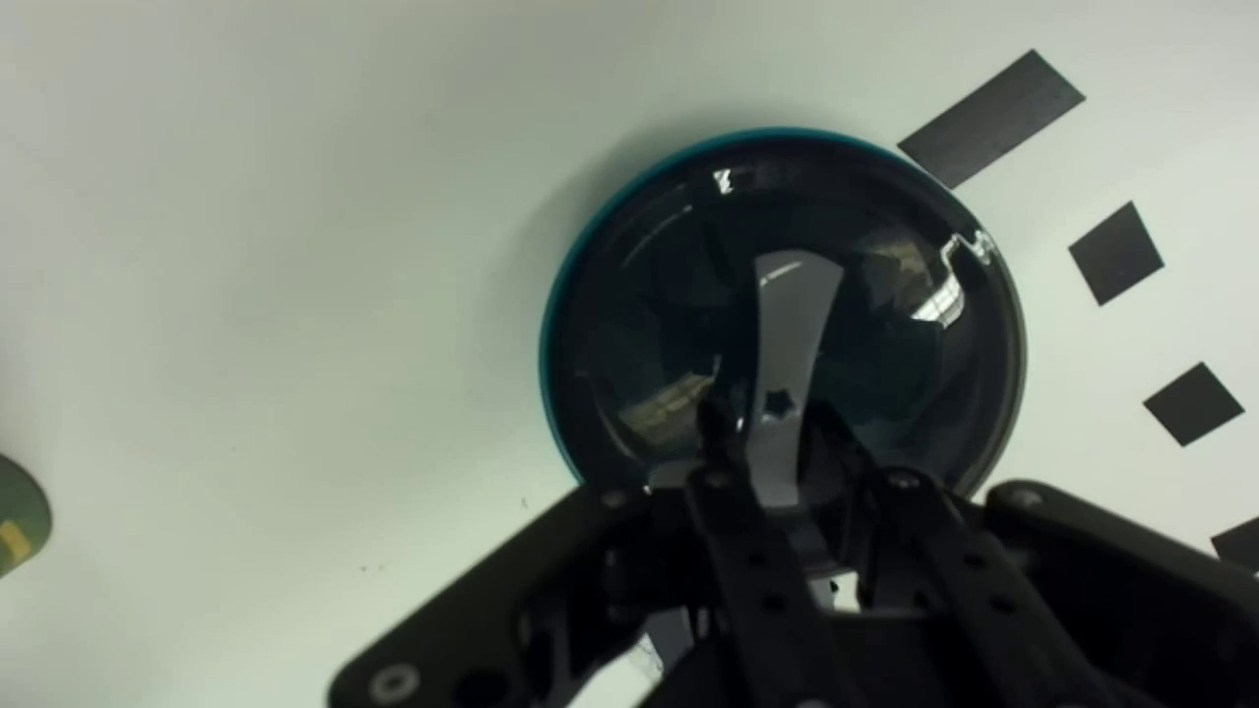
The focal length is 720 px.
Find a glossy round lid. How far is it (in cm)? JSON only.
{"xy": [784, 281], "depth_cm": 16.8}
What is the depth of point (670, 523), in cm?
12.3
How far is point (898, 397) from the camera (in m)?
0.19
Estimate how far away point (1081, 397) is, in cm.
20.3
